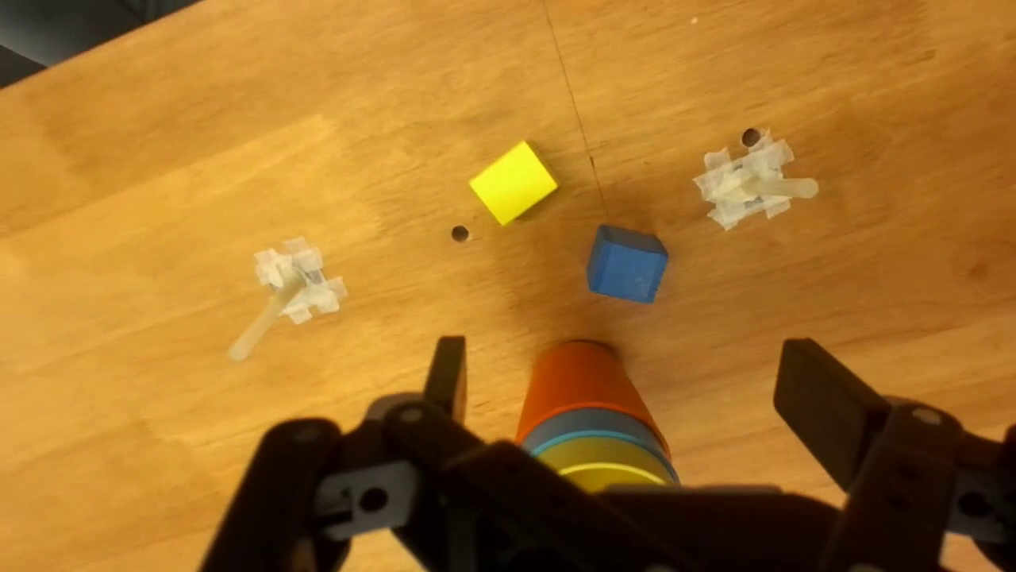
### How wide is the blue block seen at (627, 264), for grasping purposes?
3.8 centimetres.

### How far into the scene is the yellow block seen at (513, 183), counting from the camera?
28.5 centimetres.

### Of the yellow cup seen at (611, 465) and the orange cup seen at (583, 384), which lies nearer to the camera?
The yellow cup.

